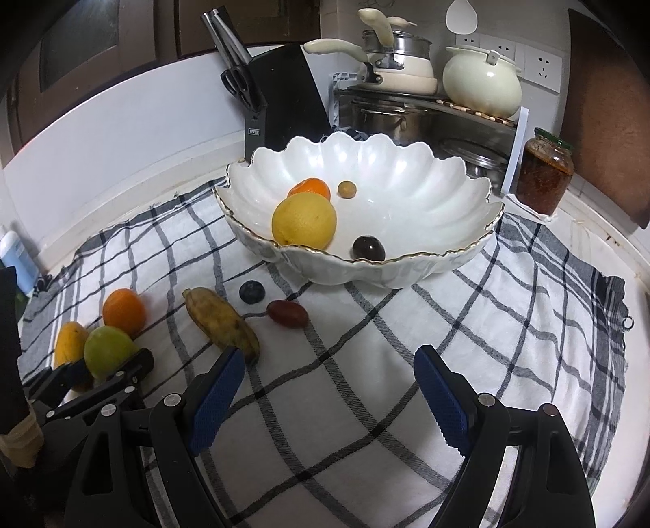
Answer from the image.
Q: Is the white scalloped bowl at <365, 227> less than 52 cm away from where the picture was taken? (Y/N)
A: Y
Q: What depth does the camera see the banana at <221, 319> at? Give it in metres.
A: about 0.161 m
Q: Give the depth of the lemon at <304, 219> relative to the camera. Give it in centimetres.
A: about 19.1 cm
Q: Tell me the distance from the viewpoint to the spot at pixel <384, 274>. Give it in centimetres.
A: about 15.1 cm
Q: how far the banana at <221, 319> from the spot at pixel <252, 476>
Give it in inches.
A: about 4.2 in
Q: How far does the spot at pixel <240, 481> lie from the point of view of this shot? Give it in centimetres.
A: about 10.6 cm
